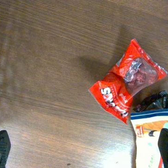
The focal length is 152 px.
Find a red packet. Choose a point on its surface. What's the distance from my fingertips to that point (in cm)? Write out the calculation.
Where the fingertips would meet: pixel (83, 137), depth ~ 9.5 cm
Red packet: pixel (131, 80), depth ~ 31.2 cm
Ahead = object depth - fingertip depth = 31.2 - 9.5 = 21.7 cm
Right of the fingertips ~ 9.7 cm
Down from the fingertips ~ -4.3 cm
Total distance = sqrt(ahead**2 + right**2 + down**2) = sqrt(21.7**2 + 9.7**2 + (-4.3)**2) = 24.2 cm
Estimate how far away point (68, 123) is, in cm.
35.7
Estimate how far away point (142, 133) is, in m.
0.313
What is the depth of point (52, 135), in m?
0.361
